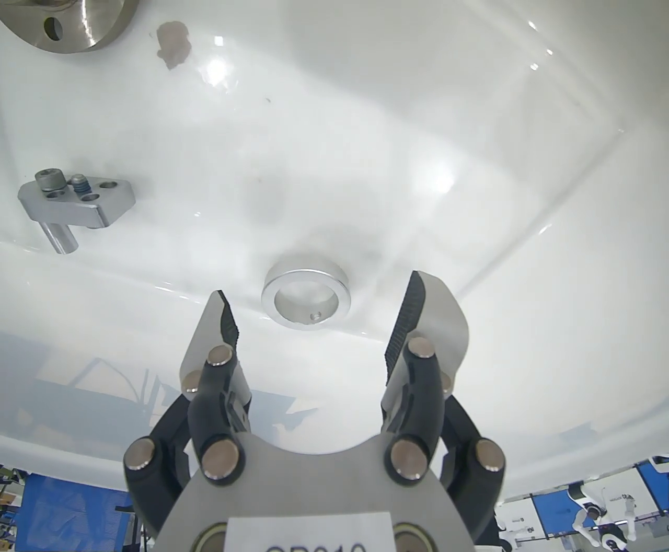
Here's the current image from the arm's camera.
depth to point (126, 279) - 16.0 centimetres
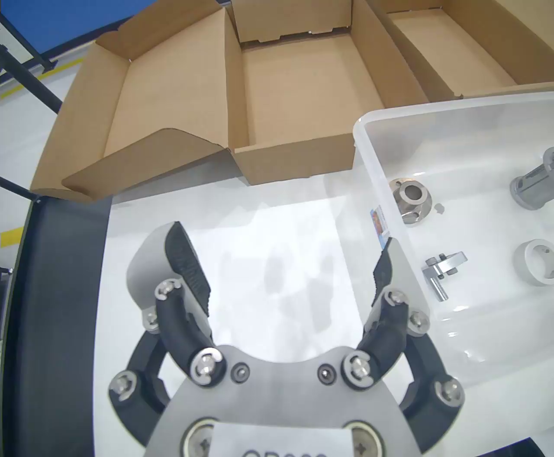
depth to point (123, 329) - 22.9 centimetres
